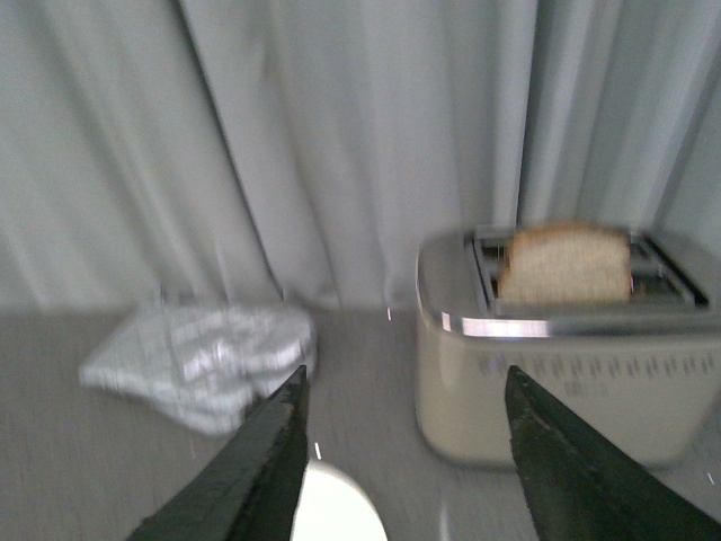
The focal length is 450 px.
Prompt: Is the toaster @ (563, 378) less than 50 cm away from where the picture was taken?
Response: Yes.

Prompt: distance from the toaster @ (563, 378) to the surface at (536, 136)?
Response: 28.5 cm.

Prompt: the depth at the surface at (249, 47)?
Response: 44.7 cm.

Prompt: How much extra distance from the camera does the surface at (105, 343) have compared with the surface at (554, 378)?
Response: 28.5 cm.

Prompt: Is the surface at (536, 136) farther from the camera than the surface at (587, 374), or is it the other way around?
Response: The surface at (536, 136).

